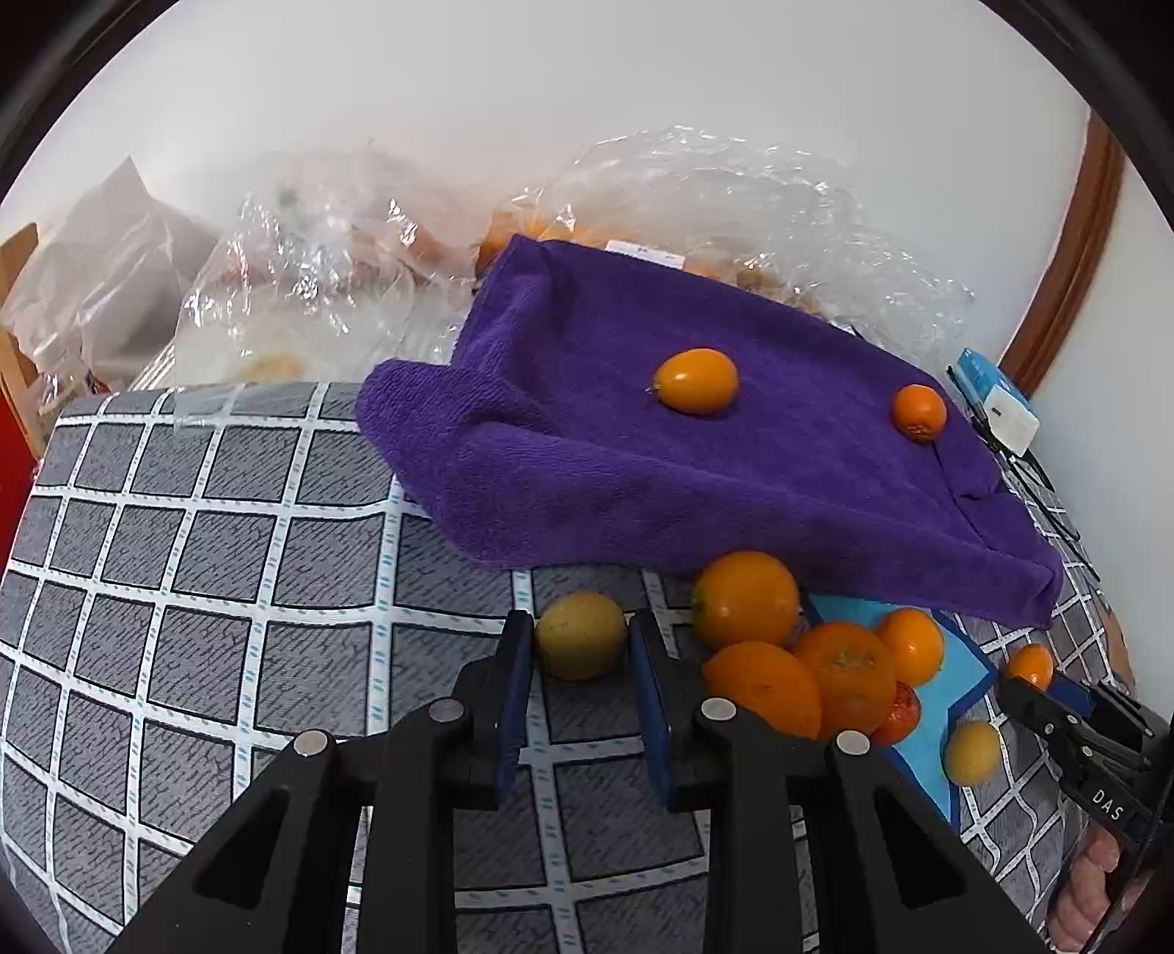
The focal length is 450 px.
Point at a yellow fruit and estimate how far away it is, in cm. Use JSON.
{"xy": [580, 634], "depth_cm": 11.2}
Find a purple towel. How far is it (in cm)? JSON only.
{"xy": [536, 448], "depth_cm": 11.9}
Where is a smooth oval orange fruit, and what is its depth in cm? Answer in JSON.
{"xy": [695, 382], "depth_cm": 18.9}
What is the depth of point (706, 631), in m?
0.12
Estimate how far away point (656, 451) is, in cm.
18.2
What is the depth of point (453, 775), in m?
0.07
